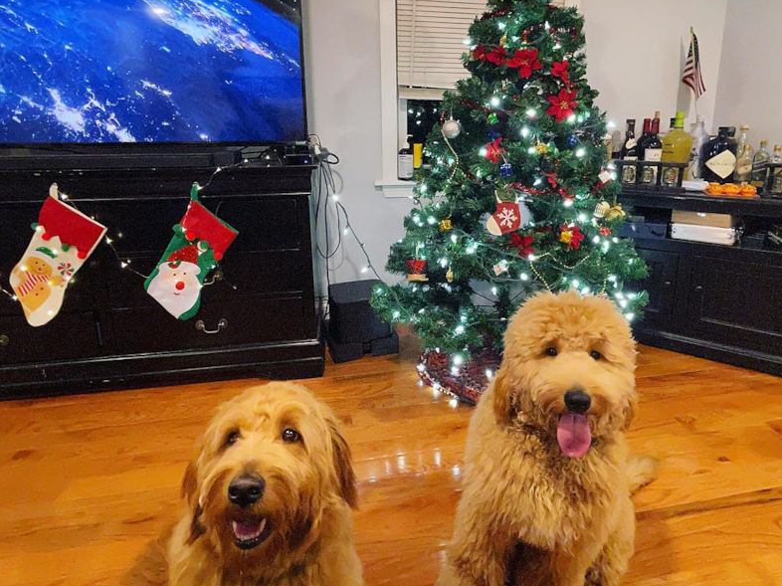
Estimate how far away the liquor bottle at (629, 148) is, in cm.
259.6
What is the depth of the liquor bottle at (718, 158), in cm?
233.2
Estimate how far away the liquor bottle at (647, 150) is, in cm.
241.8
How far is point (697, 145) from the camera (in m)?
2.551
